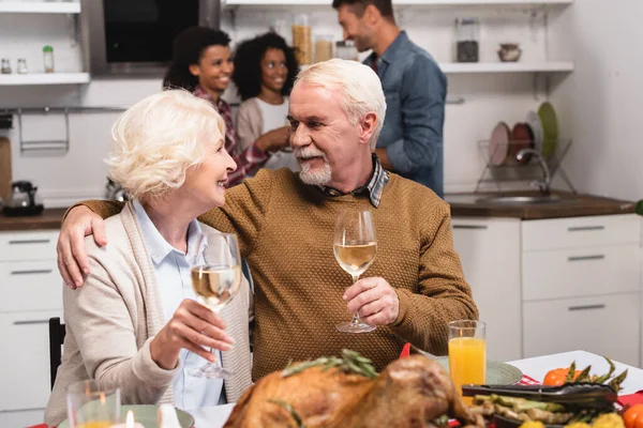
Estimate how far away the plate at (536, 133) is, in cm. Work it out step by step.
Edge pixels: (528, 112), (541, 151)
True span: about 20.8 cm
Span in the image = sqrt((541 - 528)^2 + (151 - 112)^2) = 41 px
Focal length: about 880 px
Distance from the camera = focal length * true span / span in the image = 880 * 20.8 / 41 = 446.4 cm
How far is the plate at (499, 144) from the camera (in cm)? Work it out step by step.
Edge pixels: (500, 121), (498, 166)
True span: about 23.2 cm
Span in the image = sqrt((500 - 498)^2 + (166 - 121)^2) = 45 px
Distance from the camera = focal length * true span / span in the image = 880 * 23.2 / 45 = 453.7 cm
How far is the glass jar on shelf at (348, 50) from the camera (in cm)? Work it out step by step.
Edge pixels: (334, 54), (358, 54)
True span: about 11.1 cm
Span in the image = 358 - 334 = 24 px
Distance from the camera = focal length * true span / span in the image = 880 * 11.1 / 24 = 407.0 cm
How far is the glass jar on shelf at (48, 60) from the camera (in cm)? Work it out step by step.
Edge pixels: (47, 45), (49, 72)
True span: about 12.6 cm
Span in the image = sqrt((49 - 47)^2 + (72 - 45)^2) = 27 px
Distance from the camera = focal length * true span / span in the image = 880 * 12.6 / 27 = 410.7 cm
